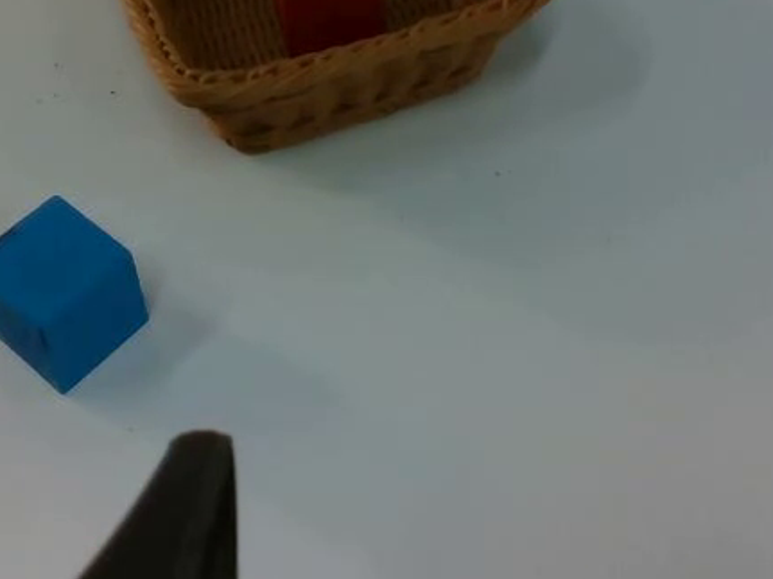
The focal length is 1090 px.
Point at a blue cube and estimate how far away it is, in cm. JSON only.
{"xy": [54, 284], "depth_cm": 42.6}
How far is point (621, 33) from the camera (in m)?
0.57
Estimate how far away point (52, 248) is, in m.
0.44
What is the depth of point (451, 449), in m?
0.42
